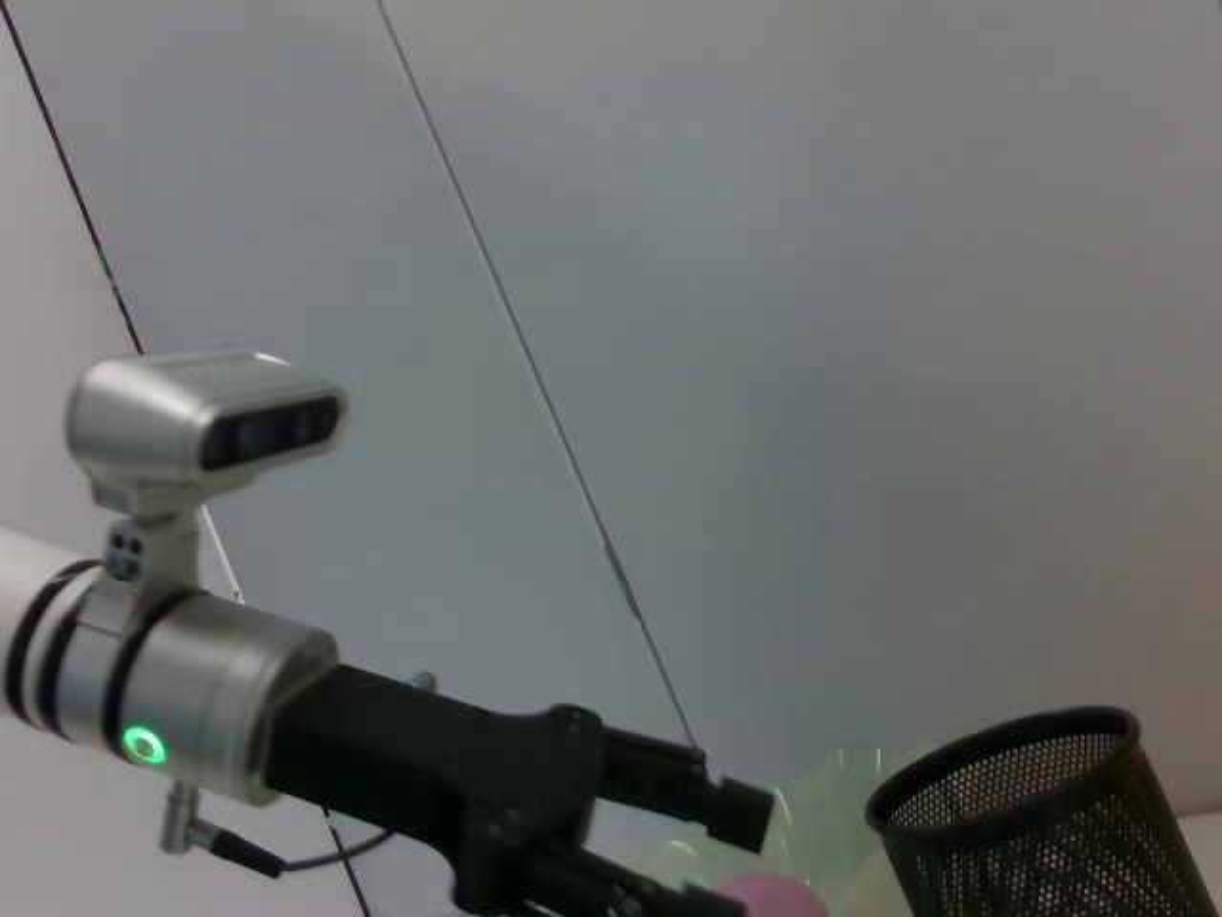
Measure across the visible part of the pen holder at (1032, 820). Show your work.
Real size ≈ 8.4 cm
Opposite edges: (865, 811), (1171, 811)
Size in the image = 1171 − 865 = 306 px
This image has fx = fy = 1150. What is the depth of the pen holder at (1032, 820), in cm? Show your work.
Distance from the camera = focal length × real size / size in the image = 1150 × 8.4 / 306 = 31.6 cm
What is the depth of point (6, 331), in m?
0.893
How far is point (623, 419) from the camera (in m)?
0.656
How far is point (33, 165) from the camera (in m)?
0.948
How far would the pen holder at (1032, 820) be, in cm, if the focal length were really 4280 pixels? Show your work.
Distance from the camera = focal length × real size / size in the image = 4280 × 8.4 / 306 = 117.5 cm
